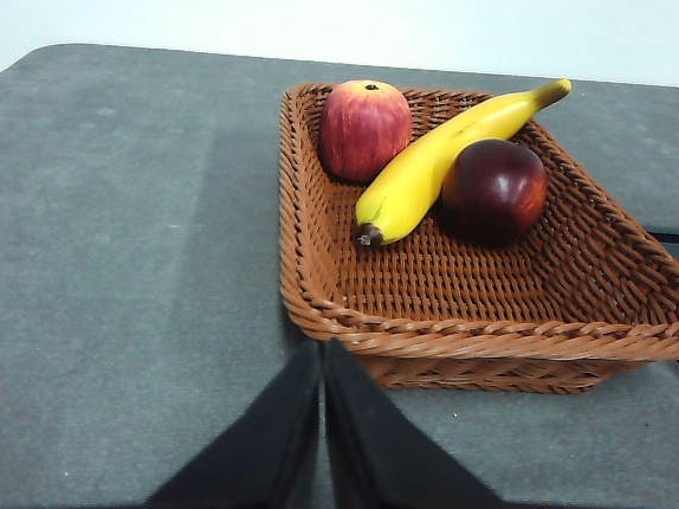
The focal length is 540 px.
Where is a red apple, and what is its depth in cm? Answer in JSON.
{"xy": [364, 128], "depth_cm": 38.0}
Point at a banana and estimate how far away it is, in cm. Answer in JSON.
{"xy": [444, 154], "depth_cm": 37.2}
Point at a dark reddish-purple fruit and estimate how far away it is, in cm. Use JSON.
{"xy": [493, 189], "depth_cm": 32.9}
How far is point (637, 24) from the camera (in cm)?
70.2
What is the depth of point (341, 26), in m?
0.686
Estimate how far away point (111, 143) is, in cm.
46.0
